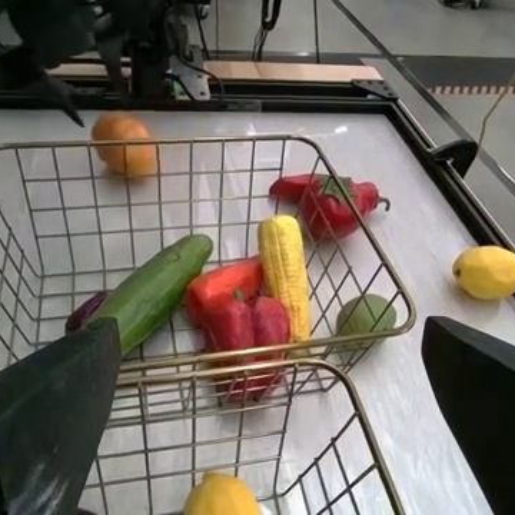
The fingertips would draw even with the green cucumber located at (142, 302) after a forward move of 0.236 m.
Right now, the orange round fruit is 0.442 m from the gripper tips.
Relative to my fingers, the lemon located at (488, 269) is on my right.
Laterally, the blocky red pepper located at (314, 190) lies away from the gripper tips by 0.075 m right.
The axial distance from the jaws to the yellow corn cob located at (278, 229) is 0.290 m.
Measured against the claw, the yellow corn cob lies right.
